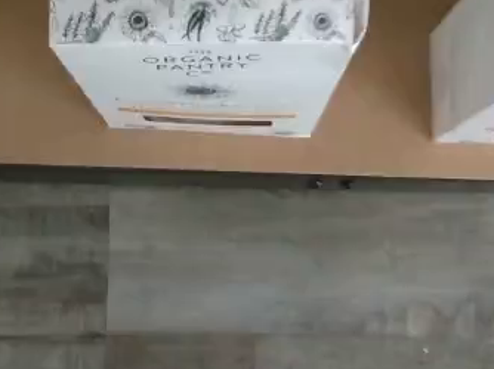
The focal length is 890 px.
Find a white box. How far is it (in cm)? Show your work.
Pixel: (212, 14)
Opposite edges: (51, 9), (366, 19)
Size in pixels = sqrt((366 - 51)^2 + (19 - 9)^2) = 315 px
Physical size: about 12.2 cm
Distance from the camera = focal length * physical size / size in pixels = 890 * 12.2 / 315 = 34.5 cm
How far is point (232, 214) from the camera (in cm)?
59.1
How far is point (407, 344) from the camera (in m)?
0.57
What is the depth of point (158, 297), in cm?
58.5
